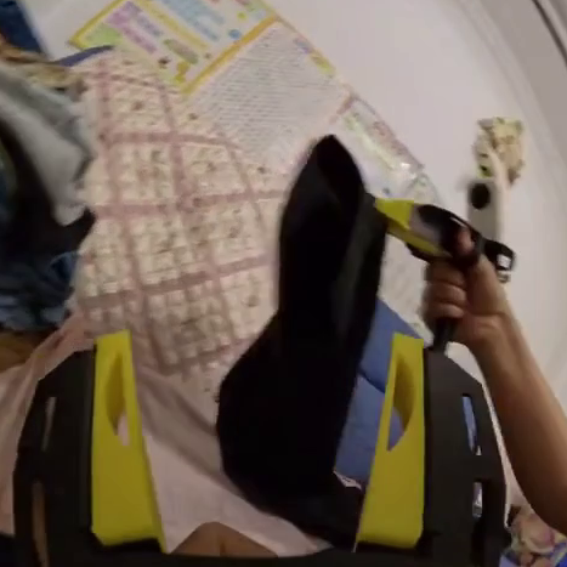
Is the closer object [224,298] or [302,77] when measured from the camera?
[224,298]

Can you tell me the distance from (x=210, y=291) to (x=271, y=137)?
98.2 centimetres

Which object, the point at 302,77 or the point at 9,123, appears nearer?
the point at 9,123

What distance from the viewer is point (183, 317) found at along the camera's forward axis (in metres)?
0.880

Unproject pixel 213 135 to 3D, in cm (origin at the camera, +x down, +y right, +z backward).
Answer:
(-48.7, -22.2, -105.9)

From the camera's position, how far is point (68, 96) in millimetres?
403

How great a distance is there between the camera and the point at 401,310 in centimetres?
201.5

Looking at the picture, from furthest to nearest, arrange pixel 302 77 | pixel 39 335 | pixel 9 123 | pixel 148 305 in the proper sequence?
pixel 302 77, pixel 148 305, pixel 39 335, pixel 9 123

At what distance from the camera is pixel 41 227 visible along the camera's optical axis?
409 mm

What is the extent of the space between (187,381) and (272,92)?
1384 mm

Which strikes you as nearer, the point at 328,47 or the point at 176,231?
the point at 176,231

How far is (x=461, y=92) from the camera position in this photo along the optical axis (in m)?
1.981

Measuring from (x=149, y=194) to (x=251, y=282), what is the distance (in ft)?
1.262

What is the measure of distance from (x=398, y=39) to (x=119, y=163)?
1.866m

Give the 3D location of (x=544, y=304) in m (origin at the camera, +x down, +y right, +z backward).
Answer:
(0.109, 2.414, -2.650)

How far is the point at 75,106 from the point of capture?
40.0 cm

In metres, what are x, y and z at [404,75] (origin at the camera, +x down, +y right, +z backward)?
(-1.256, 0.726, -1.808)

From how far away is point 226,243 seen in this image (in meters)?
0.989

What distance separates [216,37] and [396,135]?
109.2cm

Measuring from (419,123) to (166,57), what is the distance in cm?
143.7

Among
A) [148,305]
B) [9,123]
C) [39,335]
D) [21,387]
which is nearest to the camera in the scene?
[9,123]

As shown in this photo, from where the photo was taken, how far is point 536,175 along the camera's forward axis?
2.361 m

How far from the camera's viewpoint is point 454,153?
202.9 centimetres
